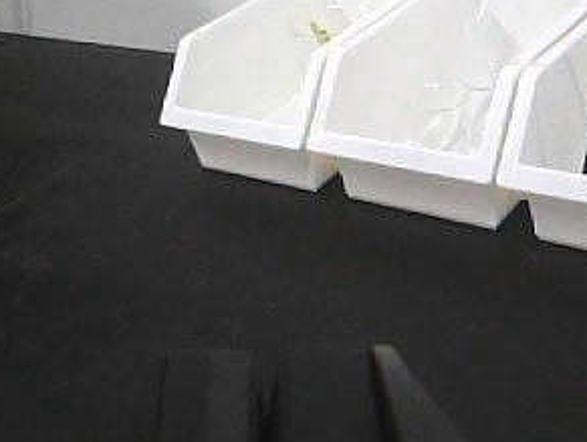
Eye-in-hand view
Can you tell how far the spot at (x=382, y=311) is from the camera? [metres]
Estimated at 0.660 metres.

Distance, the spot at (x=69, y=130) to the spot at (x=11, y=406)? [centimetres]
They're about 42.5 centimetres apart.

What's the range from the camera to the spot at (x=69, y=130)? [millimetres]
1014 millimetres, roughly.

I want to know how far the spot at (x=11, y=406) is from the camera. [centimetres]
Close to 64.9 centimetres.

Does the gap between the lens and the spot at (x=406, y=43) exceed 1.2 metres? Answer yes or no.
no

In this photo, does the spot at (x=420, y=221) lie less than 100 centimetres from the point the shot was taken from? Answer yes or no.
yes

